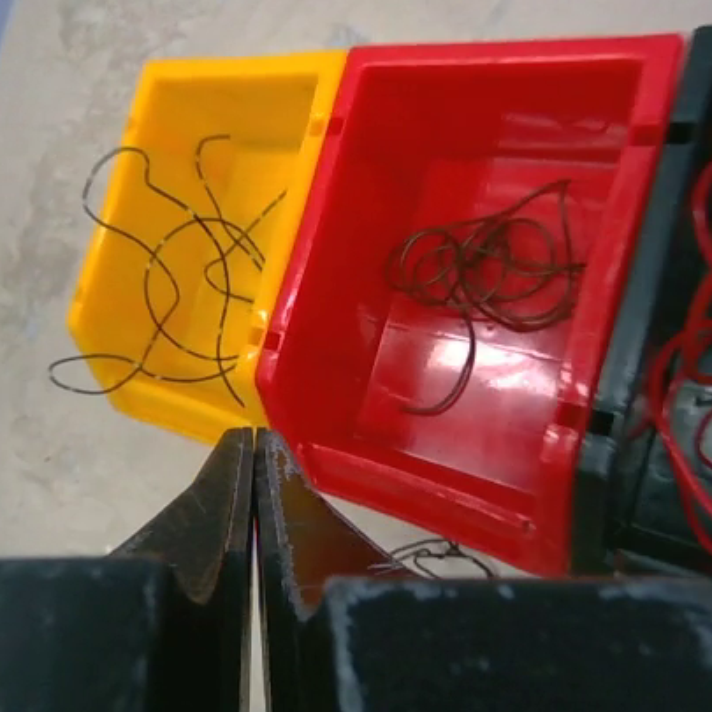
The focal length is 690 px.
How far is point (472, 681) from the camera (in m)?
0.030
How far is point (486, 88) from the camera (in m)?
0.258
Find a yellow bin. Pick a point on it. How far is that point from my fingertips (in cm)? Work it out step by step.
Where the fingertips would meet: pixel (255, 445), depth ≈ 14.9 cm
Yellow bin: pixel (210, 174), depth ≈ 39.3 cm
Ahead = object depth - fingertip depth = 39.3 - 14.9 = 24.4 cm
Right of the fingertips ≈ -2.8 cm
Down from the fingertips ≈ -12.4 cm
Straight-line distance = √(ahead² + right² + down²) = √(24.4² + (-2.8)² + (-12.4)²) = 27.5 cm
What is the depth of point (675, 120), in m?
0.206
